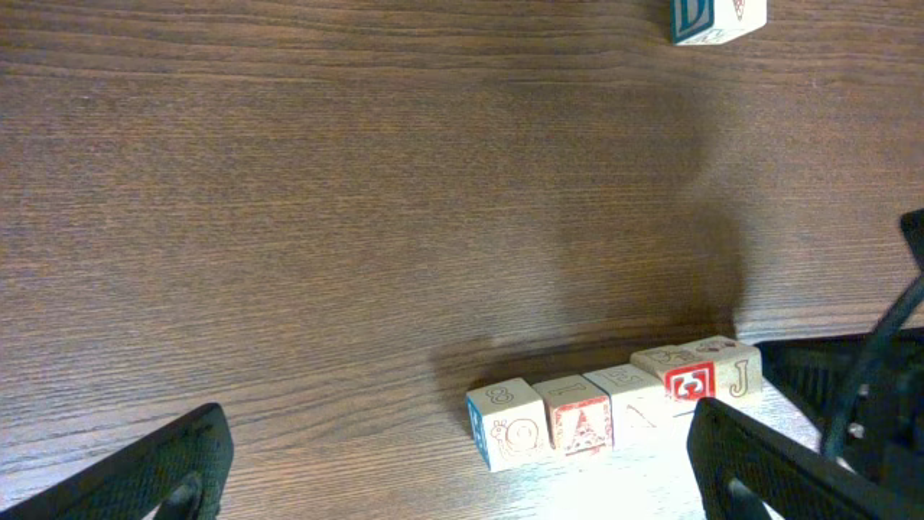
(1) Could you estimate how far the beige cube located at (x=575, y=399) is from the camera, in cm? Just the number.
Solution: 23.1
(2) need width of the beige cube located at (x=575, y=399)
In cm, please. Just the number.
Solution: 3.2
